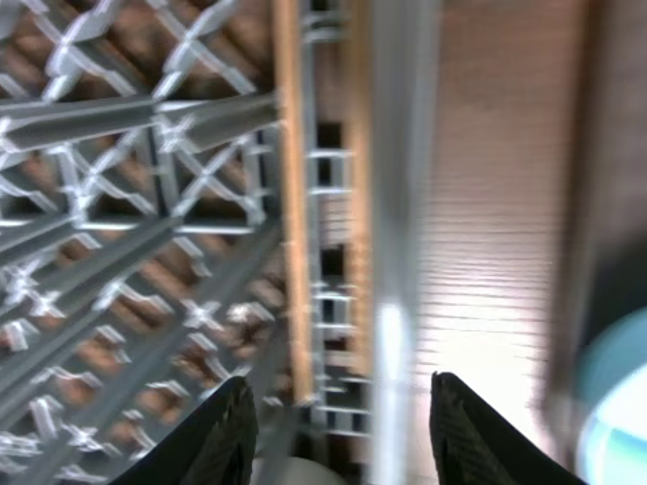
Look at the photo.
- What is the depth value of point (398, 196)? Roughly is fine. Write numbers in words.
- Eighteen centimetres.
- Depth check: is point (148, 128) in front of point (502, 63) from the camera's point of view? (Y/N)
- N.
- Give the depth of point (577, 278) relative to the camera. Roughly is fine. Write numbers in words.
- Nineteen centimetres.
